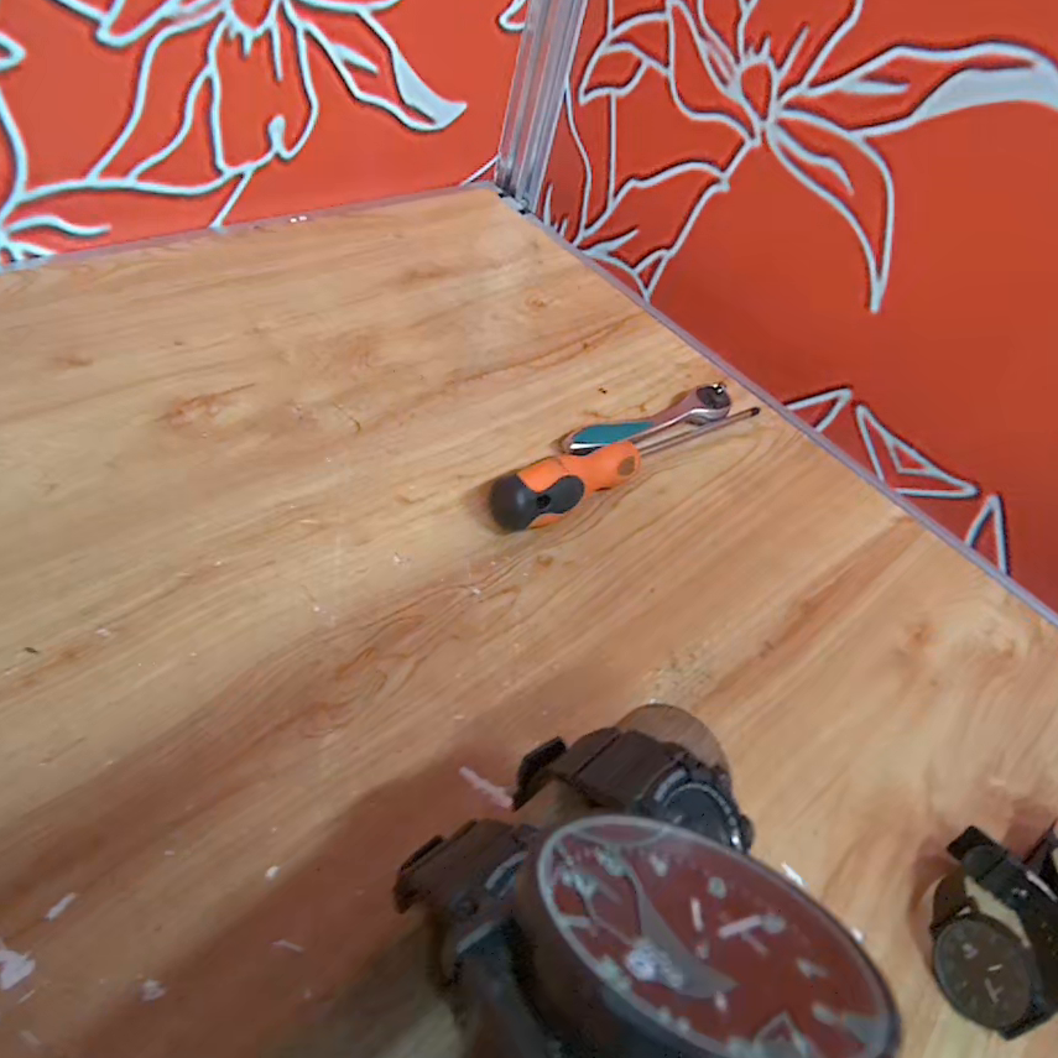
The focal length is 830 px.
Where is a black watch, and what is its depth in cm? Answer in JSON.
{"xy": [1007, 976], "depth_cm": 33.2}
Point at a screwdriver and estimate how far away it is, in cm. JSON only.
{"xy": [553, 481], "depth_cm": 45.4}
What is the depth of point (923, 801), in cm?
41.6
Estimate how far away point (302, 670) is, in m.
0.371
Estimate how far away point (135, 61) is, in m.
0.507
